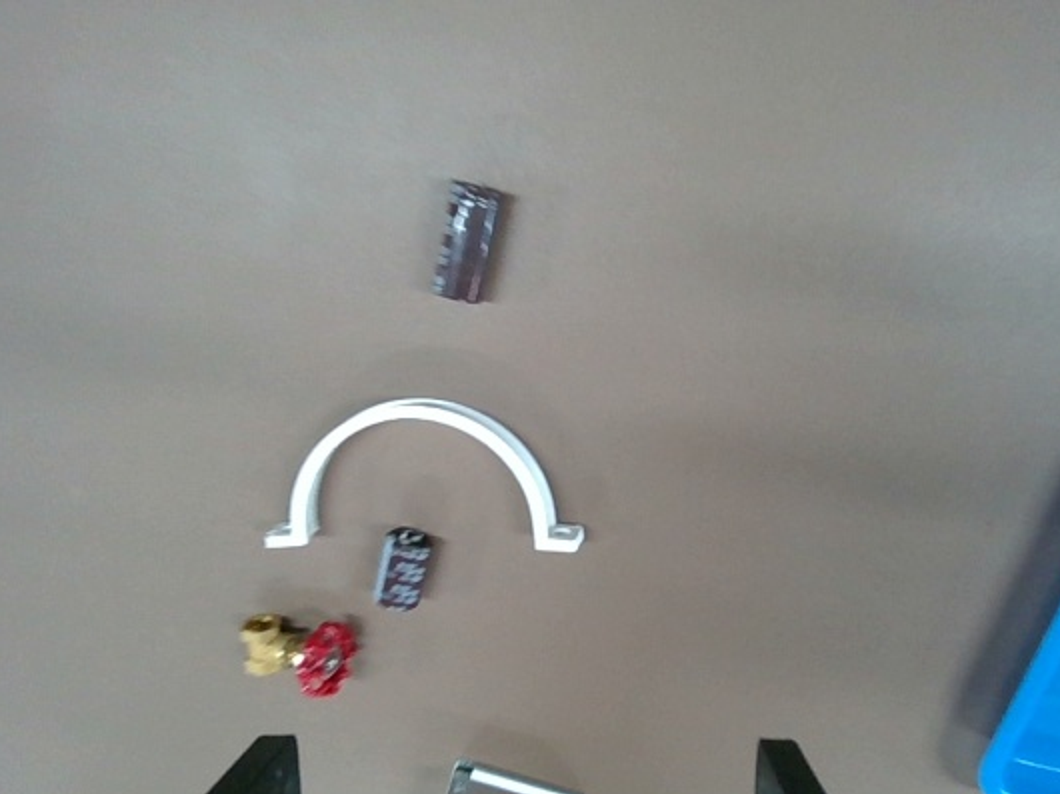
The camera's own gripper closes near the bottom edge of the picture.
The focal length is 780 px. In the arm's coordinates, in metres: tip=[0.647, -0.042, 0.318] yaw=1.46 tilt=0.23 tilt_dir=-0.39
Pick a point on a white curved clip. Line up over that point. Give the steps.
White curved clip: at (555, 539)
Spot straight below the gripper: (592, 427)
Error right in the image ≈ -0.023 m
Error up in the image ≈ -0.064 m
Image right, in the arm's axes = (cos(yaw), sin(yaw)) = (cos(1.46), sin(1.46)) = (0.111, 0.994)
Image up, in the arm's axes = (-sin(yaw), cos(yaw)) = (-0.994, 0.111)
Move = error right × image right + error up × image up = -0.023 × (0.111, 0.994) + (-0.064) × (-0.994, 0.111) = (0.061, -0.030) m
Goal = tip + move = (0.647, -0.042) + (0.061, -0.030) = (0.708, -0.072) m
Distance to move = √(0.061² + (-0.030)²) = 0.068 m
Lined up before the move (within 0.02 m)? 0.068 ≥ 0.02, so no
